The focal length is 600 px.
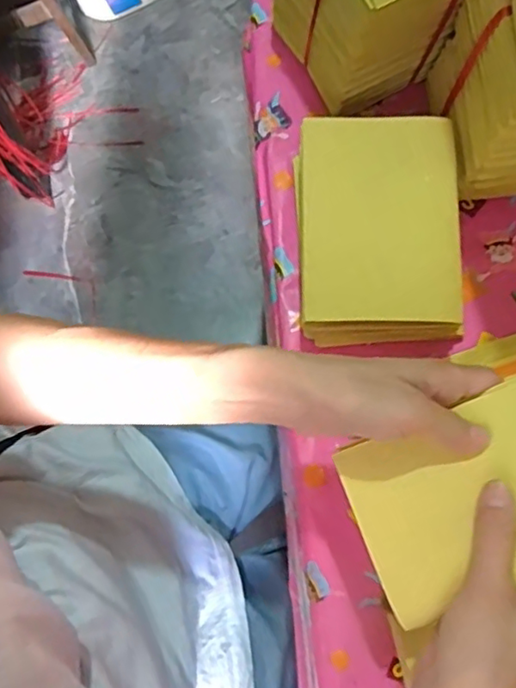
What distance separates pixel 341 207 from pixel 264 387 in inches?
7.35

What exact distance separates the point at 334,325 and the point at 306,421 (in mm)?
113

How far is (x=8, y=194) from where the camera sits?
1329 millimetres

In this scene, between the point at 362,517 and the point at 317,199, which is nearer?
the point at 362,517

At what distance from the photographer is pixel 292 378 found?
12.62 inches

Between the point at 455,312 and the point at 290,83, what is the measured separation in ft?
0.854

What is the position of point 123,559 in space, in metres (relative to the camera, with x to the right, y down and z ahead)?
(-0.125, 0.200, 0.560)

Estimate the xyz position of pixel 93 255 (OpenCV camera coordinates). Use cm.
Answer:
(-35.6, -19.1, 132.4)

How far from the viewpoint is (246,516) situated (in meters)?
0.654

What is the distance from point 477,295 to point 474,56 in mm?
178

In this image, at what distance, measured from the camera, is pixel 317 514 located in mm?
449

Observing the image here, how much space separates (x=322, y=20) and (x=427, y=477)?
350 mm

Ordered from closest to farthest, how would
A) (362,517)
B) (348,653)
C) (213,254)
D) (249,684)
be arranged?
1. (362,517)
2. (348,653)
3. (249,684)
4. (213,254)

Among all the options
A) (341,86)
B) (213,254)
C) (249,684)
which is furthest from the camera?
(213,254)

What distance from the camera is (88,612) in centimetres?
45.0

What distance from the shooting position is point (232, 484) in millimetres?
642

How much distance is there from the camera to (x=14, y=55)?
1.450m

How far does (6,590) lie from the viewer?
0.302 meters

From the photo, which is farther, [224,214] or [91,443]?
[224,214]

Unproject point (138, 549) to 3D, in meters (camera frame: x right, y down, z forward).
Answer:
(-0.112, 0.193, 0.565)

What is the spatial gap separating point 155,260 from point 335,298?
901 millimetres

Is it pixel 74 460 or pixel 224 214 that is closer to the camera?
pixel 74 460

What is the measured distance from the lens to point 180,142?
135.1 centimetres
